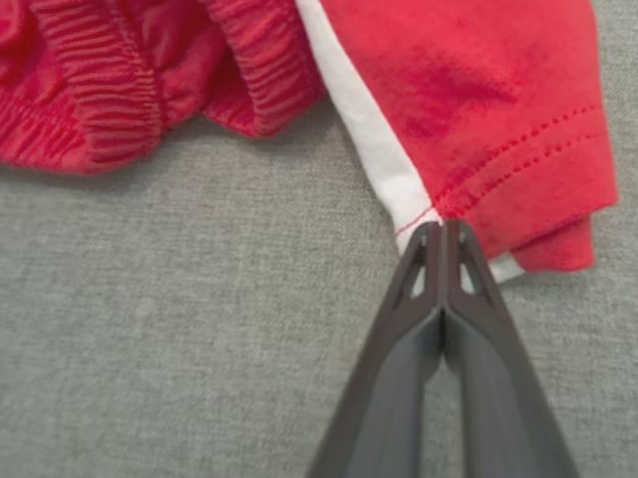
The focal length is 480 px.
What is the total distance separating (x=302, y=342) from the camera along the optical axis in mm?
102

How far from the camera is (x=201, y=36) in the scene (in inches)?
4.37

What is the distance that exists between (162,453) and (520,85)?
97 millimetres

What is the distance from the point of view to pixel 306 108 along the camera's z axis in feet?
0.400

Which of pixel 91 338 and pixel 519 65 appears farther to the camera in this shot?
pixel 91 338

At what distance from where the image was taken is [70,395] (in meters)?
0.110

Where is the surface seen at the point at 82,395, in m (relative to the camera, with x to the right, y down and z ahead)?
(-0.046, 0.031, 0.109)

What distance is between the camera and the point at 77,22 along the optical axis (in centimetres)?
10.5

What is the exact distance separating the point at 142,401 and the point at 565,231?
89 millimetres

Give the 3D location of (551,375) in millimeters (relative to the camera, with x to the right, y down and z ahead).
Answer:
(44, 27, 88)

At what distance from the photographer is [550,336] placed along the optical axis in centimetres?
9.1

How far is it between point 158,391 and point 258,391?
0.067ft

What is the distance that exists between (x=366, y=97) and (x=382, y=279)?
1.49 inches

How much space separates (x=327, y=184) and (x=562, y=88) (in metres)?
0.055

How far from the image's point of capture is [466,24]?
0.084m

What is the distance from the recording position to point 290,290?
106 mm

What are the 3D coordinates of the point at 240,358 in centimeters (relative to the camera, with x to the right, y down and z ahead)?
(-1.5, 2.3, 10.4)

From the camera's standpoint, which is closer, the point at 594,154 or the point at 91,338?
the point at 594,154

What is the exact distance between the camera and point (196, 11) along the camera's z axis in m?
0.109

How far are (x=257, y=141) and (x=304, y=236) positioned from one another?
0.028 meters
